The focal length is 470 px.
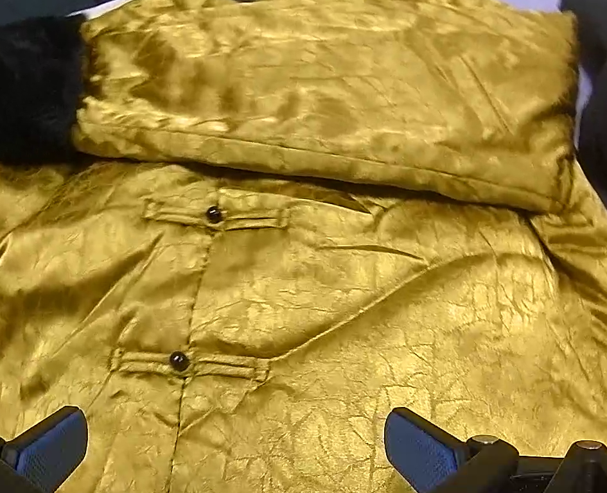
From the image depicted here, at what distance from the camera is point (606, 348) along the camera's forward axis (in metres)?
0.208

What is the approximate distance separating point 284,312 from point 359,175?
85 millimetres

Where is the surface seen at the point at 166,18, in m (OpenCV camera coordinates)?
(-0.097, -0.175, 0.327)

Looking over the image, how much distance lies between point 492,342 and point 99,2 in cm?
82.8

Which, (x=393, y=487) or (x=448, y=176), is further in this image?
(x=448, y=176)

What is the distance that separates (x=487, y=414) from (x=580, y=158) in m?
0.173

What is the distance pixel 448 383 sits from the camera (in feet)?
0.653

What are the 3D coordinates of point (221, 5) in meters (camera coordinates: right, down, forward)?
(-0.059, -0.195, 0.353)

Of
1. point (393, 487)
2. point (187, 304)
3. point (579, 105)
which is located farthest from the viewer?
point (579, 105)

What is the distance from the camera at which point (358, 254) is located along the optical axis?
0.787ft

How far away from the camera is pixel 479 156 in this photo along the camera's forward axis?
25.1 cm

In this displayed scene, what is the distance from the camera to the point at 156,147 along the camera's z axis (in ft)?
0.898

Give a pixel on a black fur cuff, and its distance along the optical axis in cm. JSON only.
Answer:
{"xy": [15, 92], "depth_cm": 25.9}

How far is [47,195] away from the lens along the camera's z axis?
278 mm

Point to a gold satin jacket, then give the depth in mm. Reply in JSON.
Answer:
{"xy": [284, 297], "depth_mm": 228}

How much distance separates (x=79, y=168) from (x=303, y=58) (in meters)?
0.161

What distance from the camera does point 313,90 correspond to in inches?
11.02

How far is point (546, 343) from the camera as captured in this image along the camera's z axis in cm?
21.6

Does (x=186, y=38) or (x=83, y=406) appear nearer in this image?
(x=83, y=406)
